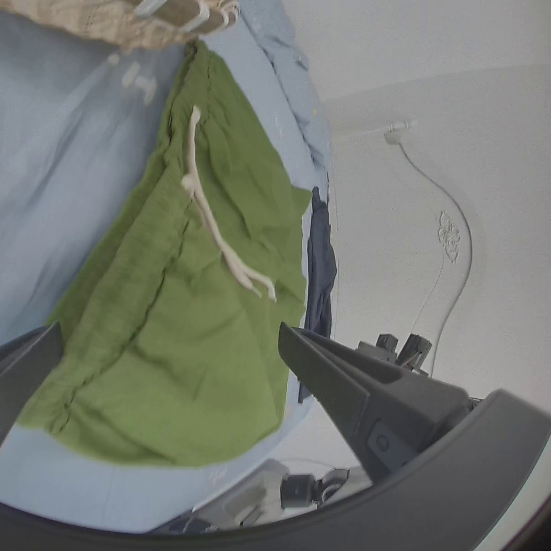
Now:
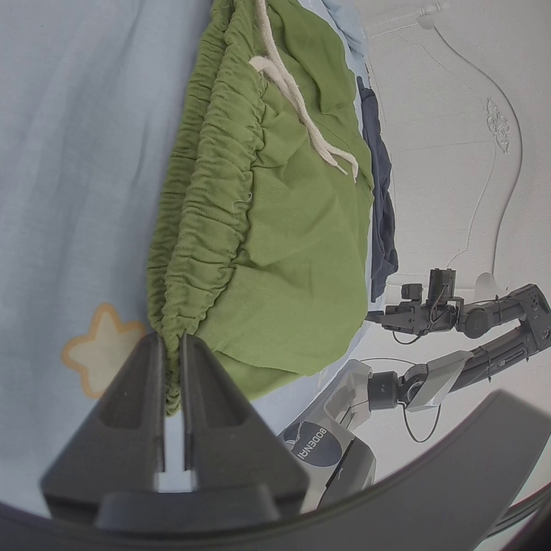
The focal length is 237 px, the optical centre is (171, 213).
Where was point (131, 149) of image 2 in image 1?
[15, 291]
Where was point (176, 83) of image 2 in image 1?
[74, 230]
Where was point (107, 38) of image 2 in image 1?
[16, 189]
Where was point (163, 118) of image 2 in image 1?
[51, 264]
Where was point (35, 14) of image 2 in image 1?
out of view
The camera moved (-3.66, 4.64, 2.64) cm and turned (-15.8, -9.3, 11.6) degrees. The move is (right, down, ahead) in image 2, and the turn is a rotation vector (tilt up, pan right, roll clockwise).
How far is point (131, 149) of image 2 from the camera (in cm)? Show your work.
In image 1: (15, 291)
Lens distortion: too large to triangulate
Depth by eye ≈ 9.3 cm
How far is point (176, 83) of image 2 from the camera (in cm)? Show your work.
In image 1: (74, 230)
Lens distortion: too large to triangulate
Depth by eye ≈ 10.8 cm
